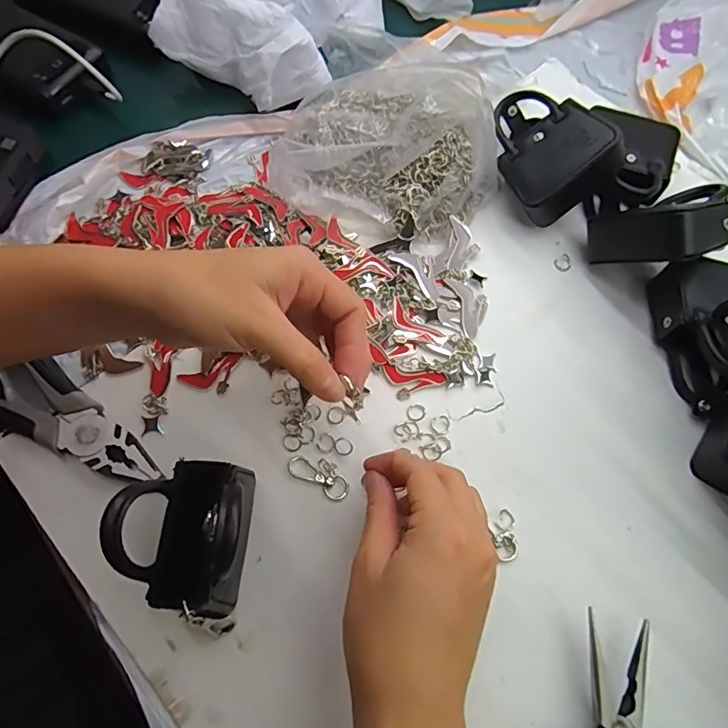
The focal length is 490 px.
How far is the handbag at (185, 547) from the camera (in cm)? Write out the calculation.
Opposite edges: (211, 461), (212, 632)
Real span ~ 8.6 cm
Span in pixels = sqrt((212 - 211)**2 + (632 - 461)**2) = 171 px
Depth = focal length * real span / span in pixels = 490 * 8.6 / 171 = 24.6 cm
